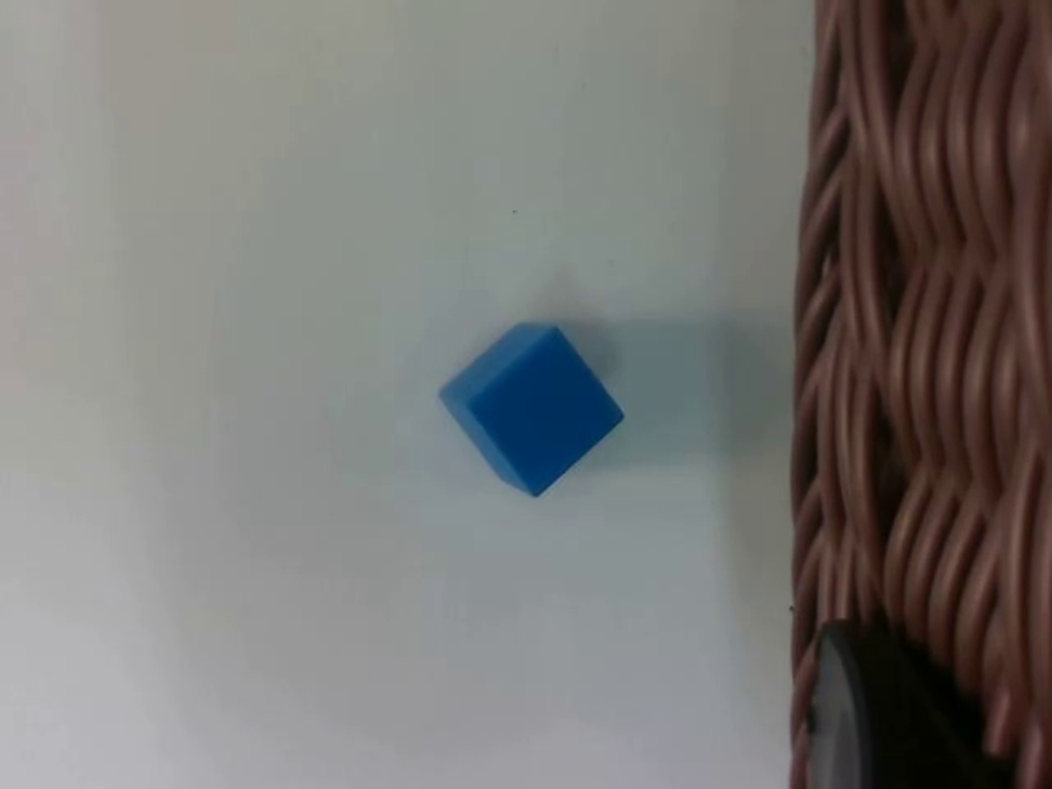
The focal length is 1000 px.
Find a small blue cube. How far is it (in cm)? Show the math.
Pixel: (530, 410)
Opposite edges: (485, 352), (577, 459)
Span in pixels = √((577 − 485)² + (459 − 352)²) = 141 px
Actual span ≈ 3.7 cm
Depth = focal length × actual span / span in pixels = 1000 × 3.7 / 141 = 26.2 cm
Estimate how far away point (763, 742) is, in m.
0.297
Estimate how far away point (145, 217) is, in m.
0.236
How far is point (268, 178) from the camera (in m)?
0.244
